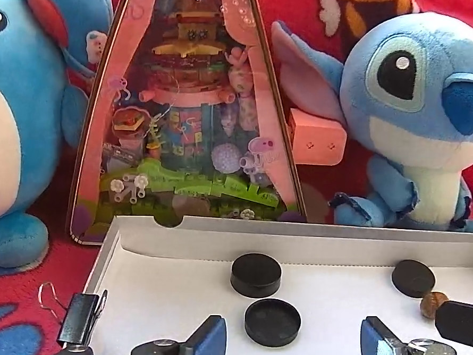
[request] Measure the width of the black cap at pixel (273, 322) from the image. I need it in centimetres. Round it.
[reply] 3
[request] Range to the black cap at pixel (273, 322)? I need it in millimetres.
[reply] 231
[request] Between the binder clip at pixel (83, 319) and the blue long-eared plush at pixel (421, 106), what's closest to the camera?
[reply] binder clip
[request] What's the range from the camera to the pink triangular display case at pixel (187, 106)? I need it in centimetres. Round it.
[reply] 24
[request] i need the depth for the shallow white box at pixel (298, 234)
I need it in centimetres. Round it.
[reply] 27
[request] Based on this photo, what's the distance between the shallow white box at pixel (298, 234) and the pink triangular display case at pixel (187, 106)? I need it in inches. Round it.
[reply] 4
